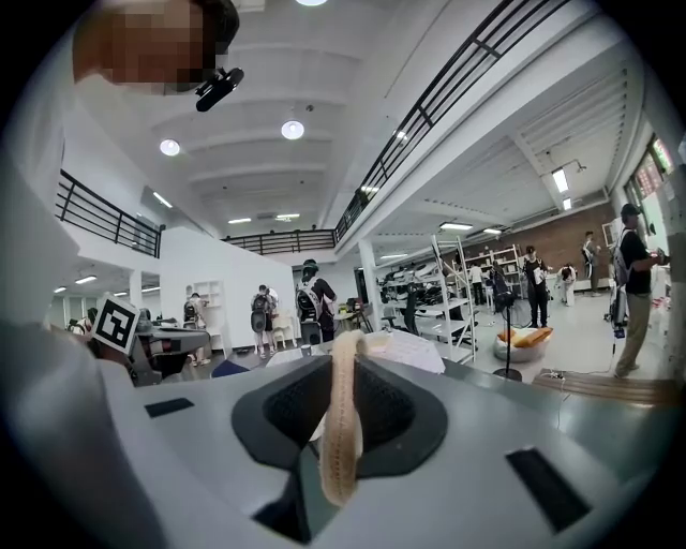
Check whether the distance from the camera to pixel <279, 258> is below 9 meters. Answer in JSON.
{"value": true}

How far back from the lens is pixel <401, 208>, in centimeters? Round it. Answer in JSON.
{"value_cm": 252}

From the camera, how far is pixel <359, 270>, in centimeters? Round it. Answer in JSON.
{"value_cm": 809}

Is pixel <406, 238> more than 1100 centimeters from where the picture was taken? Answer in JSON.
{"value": false}

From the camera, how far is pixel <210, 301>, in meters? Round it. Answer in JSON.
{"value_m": 3.37}

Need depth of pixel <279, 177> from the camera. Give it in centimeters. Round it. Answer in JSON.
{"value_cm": 575}

